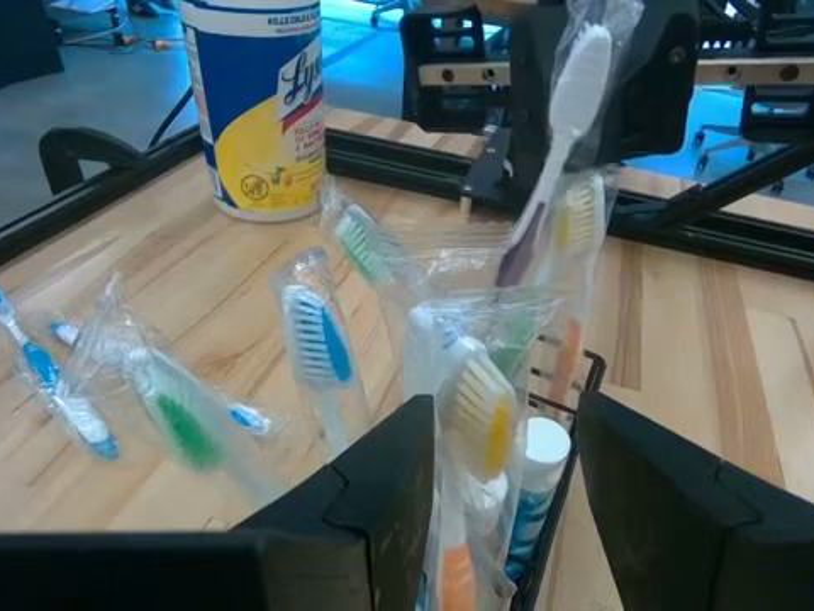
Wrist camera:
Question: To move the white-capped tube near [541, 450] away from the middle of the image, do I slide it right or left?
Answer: right

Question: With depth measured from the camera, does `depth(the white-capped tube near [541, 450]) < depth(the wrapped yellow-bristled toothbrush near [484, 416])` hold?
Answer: no

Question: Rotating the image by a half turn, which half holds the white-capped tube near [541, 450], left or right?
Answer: left

